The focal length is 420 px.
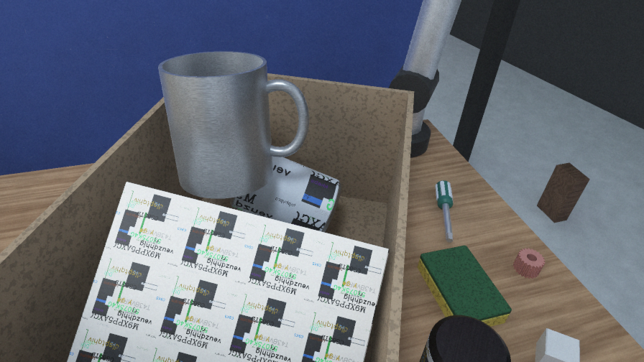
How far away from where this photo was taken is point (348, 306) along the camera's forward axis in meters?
0.304

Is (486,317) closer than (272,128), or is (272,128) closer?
(486,317)

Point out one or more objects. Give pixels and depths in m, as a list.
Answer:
- mug (224,121): 0.344 m
- gear (529,263): 0.482 m
- screwdriver (445,206): 0.560 m
- can (294,196): 0.450 m

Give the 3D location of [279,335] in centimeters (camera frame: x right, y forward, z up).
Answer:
(-3.1, 30.1, -11.1)

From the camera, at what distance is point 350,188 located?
57.4 cm

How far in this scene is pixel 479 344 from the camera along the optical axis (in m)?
0.277

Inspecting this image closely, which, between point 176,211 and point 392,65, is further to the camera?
point 392,65

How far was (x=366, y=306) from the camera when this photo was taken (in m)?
0.304

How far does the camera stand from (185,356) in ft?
0.982

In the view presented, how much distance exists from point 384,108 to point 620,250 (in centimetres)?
175.0

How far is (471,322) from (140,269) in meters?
0.238

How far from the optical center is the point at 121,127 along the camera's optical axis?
0.704m

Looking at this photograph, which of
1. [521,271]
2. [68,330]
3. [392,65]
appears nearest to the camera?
[68,330]

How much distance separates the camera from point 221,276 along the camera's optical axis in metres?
0.308

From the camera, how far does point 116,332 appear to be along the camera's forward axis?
0.302m

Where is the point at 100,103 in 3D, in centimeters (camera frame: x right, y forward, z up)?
(-35.1, 66.9, 12.4)

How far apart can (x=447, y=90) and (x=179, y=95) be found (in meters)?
2.710

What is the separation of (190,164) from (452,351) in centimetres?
25.2
